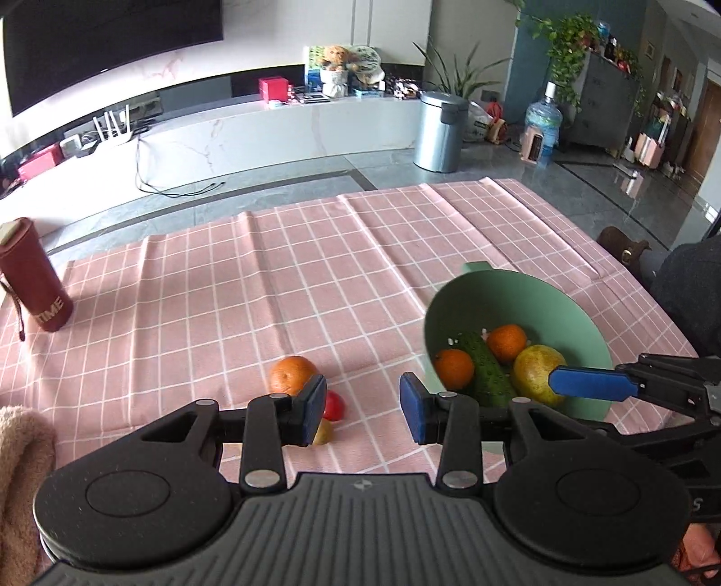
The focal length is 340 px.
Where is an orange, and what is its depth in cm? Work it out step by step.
Location: (454, 369)
Endpoints: (445, 349), (464, 387)
Size in the image = sqrt((464 - 445)^2 + (387 - 349)^2) = 42 px
Real size: about 3.8 cm
Depth = focal length * real size / size in the image = 340 * 3.8 / 42 = 30.8 cm
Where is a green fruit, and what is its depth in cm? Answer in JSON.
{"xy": [536, 361], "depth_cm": 28.0}
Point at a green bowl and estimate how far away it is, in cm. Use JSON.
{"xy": [489, 298], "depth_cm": 34.5}
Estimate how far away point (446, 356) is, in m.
0.288
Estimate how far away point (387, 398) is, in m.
0.313
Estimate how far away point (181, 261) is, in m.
0.436
